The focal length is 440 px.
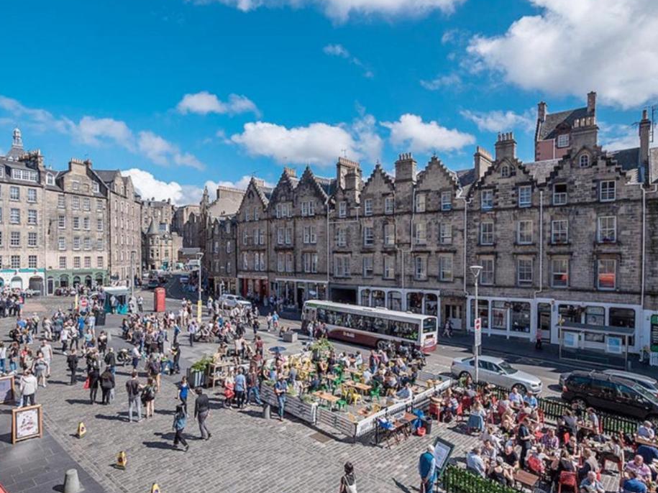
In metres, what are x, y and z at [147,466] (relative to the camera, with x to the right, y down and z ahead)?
(-5.47, 6.64, 13.46)

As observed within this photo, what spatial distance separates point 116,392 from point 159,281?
59156 mm

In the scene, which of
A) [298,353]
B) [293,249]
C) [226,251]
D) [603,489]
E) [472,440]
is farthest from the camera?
[226,251]

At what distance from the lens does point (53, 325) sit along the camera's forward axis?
103 feet

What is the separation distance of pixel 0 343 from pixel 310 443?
1693cm

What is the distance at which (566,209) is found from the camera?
32290mm

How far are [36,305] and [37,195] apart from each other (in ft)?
55.6

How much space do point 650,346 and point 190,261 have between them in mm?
43117

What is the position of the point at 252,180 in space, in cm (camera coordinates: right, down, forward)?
(-969, -838, 5695)

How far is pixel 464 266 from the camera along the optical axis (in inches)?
1473

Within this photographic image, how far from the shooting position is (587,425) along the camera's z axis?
50.0 feet

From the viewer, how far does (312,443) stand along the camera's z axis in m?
15.5

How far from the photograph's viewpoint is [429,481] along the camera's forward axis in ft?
37.6

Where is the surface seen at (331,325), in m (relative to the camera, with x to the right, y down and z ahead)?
(0.24, 6.09, 34.25)

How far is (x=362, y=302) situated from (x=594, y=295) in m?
20.8

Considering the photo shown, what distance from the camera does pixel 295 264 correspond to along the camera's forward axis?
2022 inches

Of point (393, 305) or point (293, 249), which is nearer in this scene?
point (393, 305)

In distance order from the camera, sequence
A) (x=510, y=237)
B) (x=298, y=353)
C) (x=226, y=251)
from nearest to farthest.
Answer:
1. (x=298, y=353)
2. (x=510, y=237)
3. (x=226, y=251)

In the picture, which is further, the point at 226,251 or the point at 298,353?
the point at 226,251

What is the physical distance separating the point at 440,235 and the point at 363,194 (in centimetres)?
955

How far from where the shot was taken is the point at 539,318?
33716mm

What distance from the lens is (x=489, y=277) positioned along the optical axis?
36.2 meters

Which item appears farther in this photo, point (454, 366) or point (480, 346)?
point (480, 346)
